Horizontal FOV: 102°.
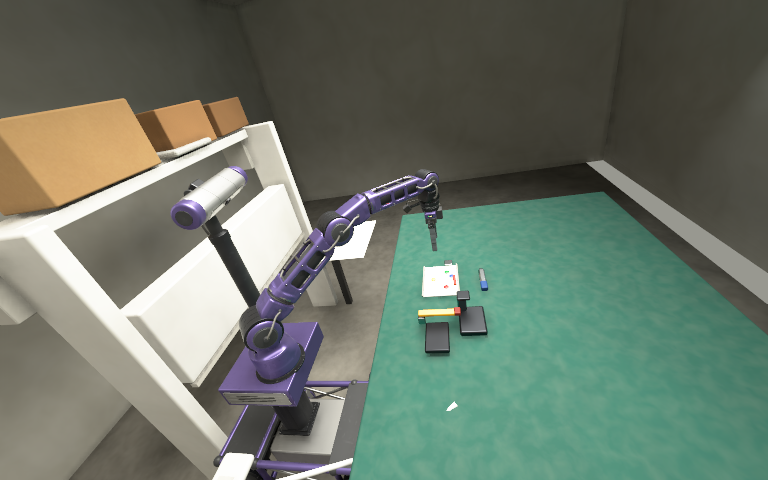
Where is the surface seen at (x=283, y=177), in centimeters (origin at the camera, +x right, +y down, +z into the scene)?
(-66.6, -41.4, 205.9)

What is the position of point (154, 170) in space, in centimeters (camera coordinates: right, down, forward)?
(-96.4, -29.2, 130.5)

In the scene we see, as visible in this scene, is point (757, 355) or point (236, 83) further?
point (236, 83)

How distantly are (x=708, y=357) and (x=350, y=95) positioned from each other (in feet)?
13.435

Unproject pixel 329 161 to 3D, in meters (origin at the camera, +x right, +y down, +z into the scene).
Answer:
(-0.803, -1.156, 4.574)

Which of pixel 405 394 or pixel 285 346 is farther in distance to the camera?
pixel 405 394

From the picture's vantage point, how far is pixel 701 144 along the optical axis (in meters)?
2.451

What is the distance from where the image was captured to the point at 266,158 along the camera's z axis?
2.005m

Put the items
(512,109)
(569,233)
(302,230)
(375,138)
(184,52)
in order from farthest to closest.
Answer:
(375,138), (512,109), (184,52), (302,230), (569,233)

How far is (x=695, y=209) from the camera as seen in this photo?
8.458 ft

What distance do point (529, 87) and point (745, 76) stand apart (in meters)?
1.946

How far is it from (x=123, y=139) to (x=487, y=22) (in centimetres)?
373.0

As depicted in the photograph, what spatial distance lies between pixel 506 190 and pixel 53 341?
164.01 inches

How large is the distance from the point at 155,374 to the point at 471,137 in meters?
4.051

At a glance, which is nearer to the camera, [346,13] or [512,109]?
[346,13]

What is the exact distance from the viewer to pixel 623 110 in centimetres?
346.4

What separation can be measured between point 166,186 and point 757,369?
3437mm

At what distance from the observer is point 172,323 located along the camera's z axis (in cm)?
117.4

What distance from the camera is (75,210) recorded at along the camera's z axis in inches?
40.09

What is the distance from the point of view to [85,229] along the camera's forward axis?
199.4 cm

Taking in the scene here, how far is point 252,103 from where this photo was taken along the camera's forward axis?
152.79 inches

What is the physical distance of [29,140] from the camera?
0.908m

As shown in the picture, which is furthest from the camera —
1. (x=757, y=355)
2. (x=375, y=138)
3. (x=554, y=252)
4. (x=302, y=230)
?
(x=375, y=138)
